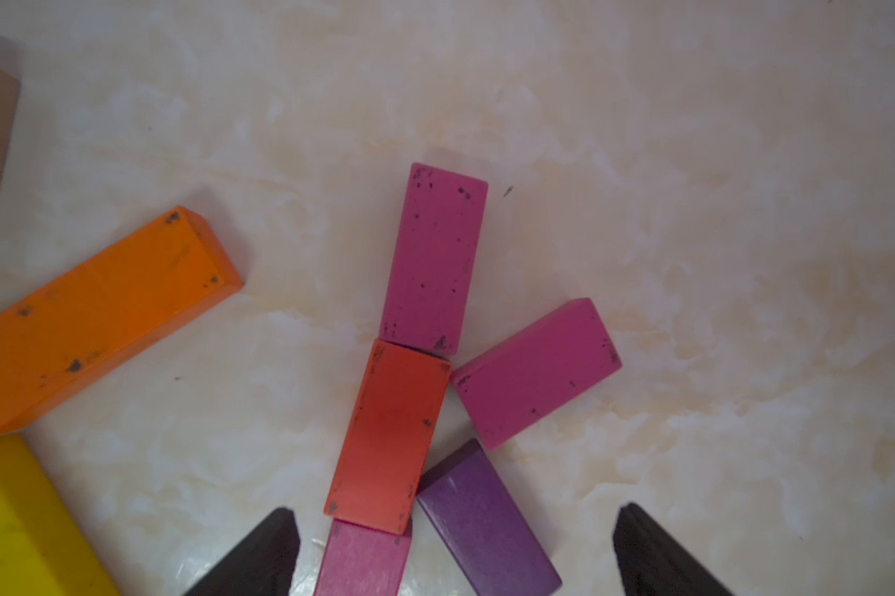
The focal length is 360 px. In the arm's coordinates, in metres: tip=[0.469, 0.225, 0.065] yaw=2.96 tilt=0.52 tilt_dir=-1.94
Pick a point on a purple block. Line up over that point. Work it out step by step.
Purple block: at (467, 503)
Spot straight below the gripper: (440, 475)
Gap right in the image ≈ 0.010 m
Gap up in the image ≈ -0.009 m
Image right, in the arm's axes = (cos(yaw), sin(yaw)) = (cos(2.96), sin(2.96)) = (-0.984, 0.181)
Image up, in the arm's axes = (-sin(yaw), cos(yaw)) = (-0.181, -0.984)
Move = gap right · image right + gap up · image up = 0.010 · (-0.984, 0.181) + (-0.009) · (-0.181, -0.984) = (-0.008, 0.011) m
New position = tip + move = (0.469, 0.225) + (-0.008, 0.011) = (0.461, 0.236) m
Length of the move = √((-0.008)² + 0.011²) = 0.014 m
Lined up before moving (within 0.02 m)? 0.014 < 0.02, so yes
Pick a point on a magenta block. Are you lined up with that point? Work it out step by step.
Magenta block: at (445, 197)
Spot straight below the gripper: (440, 475)
Gap right in the image ≈ 0.000 m
Gap up in the image ≈ 0.095 m
Image right, in the arm's axes = (cos(yaw), sin(yaw)) = (cos(2.96), sin(2.96)) = (-0.984, 0.181)
Image up, in the arm's axes = (-sin(yaw), cos(yaw)) = (-0.181, -0.984)
Move = gap right · image right + gap up · image up = 0.000 · (-0.984, 0.181) + 0.095 · (-0.181, -0.984) = (-0.017, -0.093) m
New position = tip + move = (0.469, 0.225) + (-0.017, -0.093) = (0.452, 0.132) m
Length of the move = √((-0.017)² + (-0.093)²) = 0.095 m
Lined up (within 0.02 m)? 0.095 ≥ 0.02, so no
